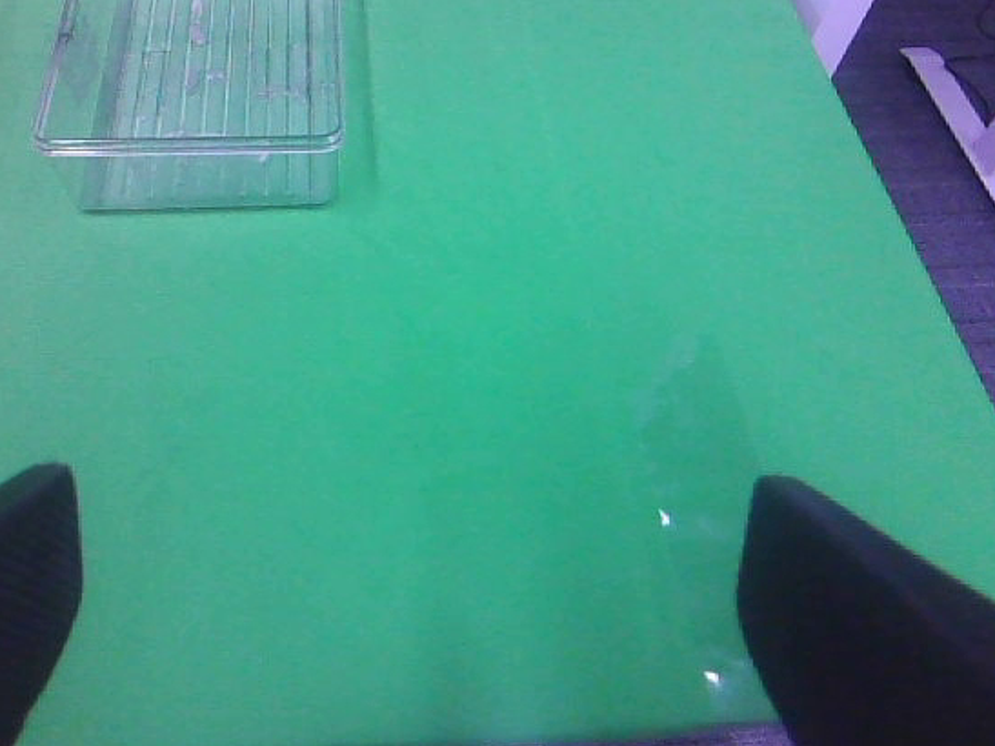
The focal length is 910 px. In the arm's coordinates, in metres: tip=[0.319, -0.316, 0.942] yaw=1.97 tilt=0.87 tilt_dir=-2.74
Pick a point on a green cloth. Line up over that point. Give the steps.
Green cloth: pixel (388, 435)
Going straight down, the gripper lands at: (404, 701)
Offset right in the image ≈ -0.007 m
Offset up in the image ≈ 0.099 m
Image right, in the arm's axes = (cos(yaw), sin(yaw)) = (cos(1.97), sin(1.97)) = (-0.389, 0.921)
Image up, in the arm's axes = (-sin(yaw), cos(yaw)) = (-0.921, -0.389)
Move = offset right * image right + offset up * image up = -0.007 * (-0.389, 0.921) + 0.099 * (-0.921, -0.389) = (-0.088, -0.045) m
New position = tip + move = (0.319, -0.316) + (-0.088, -0.045) = (0.231, -0.361) m
Distance to move = sqrt((-0.088)^2 + (-0.045)^2) = 0.099 m
Lined up before the move (within 0.02 m)? 0.099 >= 0.02, so no
